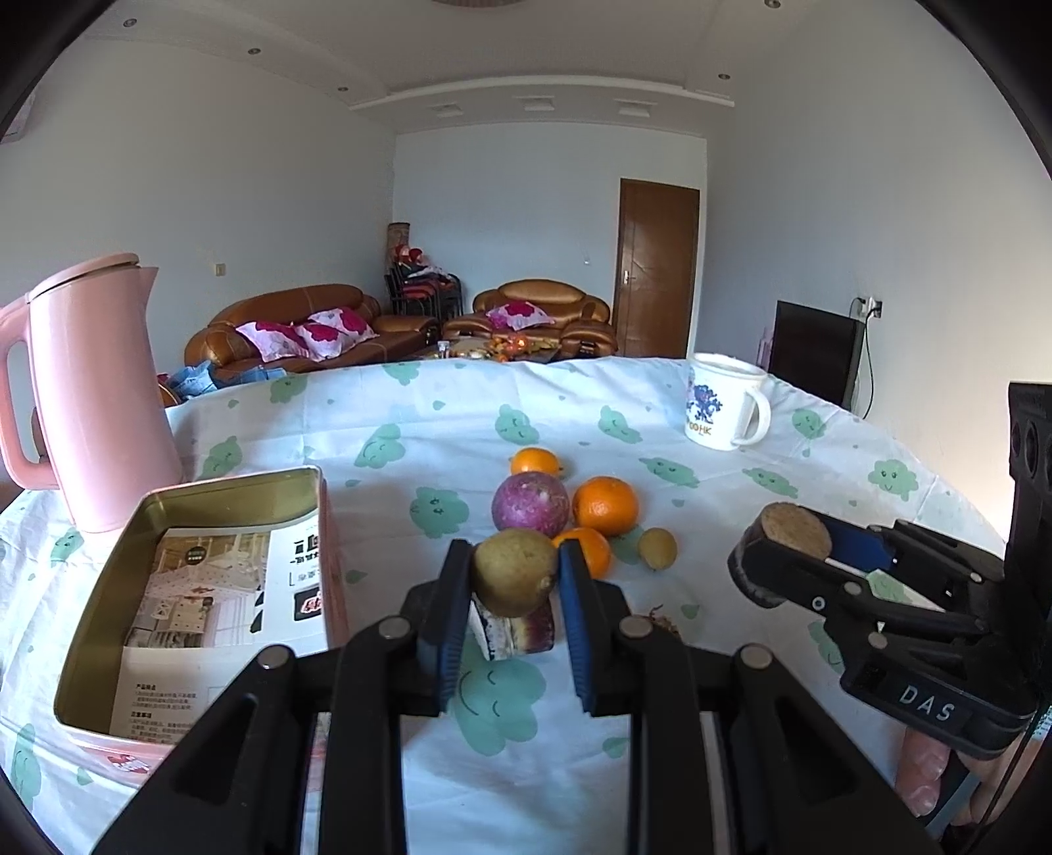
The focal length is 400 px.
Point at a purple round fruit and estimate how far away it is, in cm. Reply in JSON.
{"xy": [531, 500], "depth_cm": 24.2}
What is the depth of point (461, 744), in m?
0.136
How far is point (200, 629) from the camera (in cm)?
16.1
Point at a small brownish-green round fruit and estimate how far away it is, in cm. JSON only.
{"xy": [659, 550], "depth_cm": 23.7}
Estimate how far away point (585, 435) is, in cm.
44.1
